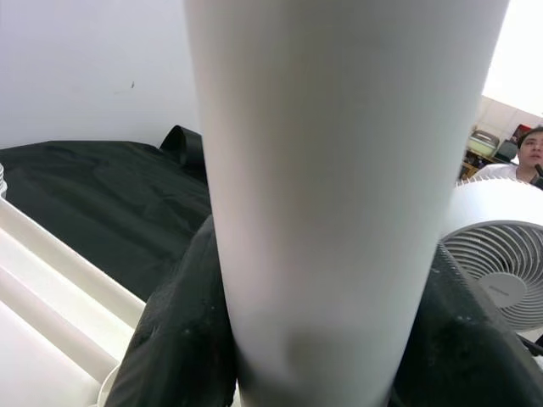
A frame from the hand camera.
Let me know the depth of the white round fan at pixel (501,263). (in centimeters) Answer in JSON.
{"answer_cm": 37.7}
What's the as-the-crow-flies distance from the white round fan at pixel (501,263) to the spot at (33,197), in centimeters? Answer in JSON.
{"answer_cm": 53.6}
what is distance of the spot at (33,197) to the camera
(in centimeters) Answer in JSON.
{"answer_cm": 39.5}
